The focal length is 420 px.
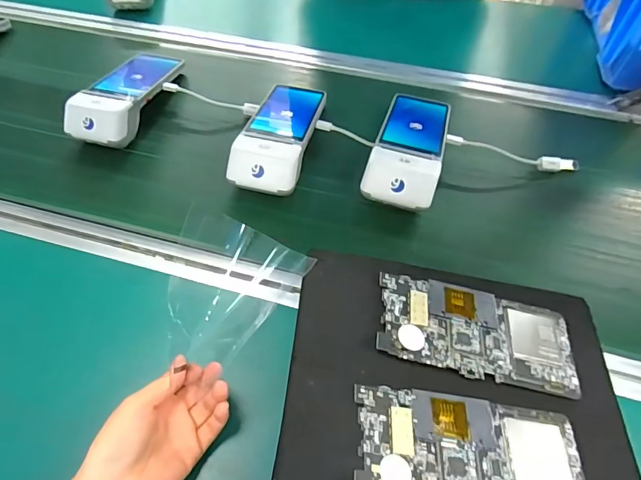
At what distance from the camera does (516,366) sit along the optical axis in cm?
33.3

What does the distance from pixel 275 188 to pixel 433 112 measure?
0.900 ft

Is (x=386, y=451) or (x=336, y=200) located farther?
(x=336, y=200)

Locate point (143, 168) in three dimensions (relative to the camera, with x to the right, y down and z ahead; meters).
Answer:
(-0.245, -0.099, 0.555)

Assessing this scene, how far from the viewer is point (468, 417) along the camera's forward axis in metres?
0.30

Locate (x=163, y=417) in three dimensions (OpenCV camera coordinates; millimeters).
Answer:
(-125, 141, 313)

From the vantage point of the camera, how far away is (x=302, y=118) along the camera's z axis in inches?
22.16

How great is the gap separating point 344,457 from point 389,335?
0.09m

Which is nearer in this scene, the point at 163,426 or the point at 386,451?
the point at 386,451

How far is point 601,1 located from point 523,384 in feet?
2.79

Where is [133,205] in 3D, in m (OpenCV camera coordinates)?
(-0.248, -0.046, 0.530)

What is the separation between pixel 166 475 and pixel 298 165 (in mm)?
345

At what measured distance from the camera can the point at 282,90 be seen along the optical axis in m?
0.62

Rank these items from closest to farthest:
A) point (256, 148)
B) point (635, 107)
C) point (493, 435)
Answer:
point (493, 435) → point (256, 148) → point (635, 107)

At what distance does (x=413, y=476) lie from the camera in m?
0.27

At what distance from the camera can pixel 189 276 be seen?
458 millimetres

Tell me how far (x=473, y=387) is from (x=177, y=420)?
0.751 ft

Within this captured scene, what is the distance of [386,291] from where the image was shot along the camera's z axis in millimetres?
345

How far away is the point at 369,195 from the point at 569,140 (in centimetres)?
49.2

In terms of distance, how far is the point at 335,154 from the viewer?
22.38 inches

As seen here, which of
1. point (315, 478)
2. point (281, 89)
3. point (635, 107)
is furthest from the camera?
point (635, 107)

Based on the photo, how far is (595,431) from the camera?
1.039ft

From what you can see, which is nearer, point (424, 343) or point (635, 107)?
point (424, 343)
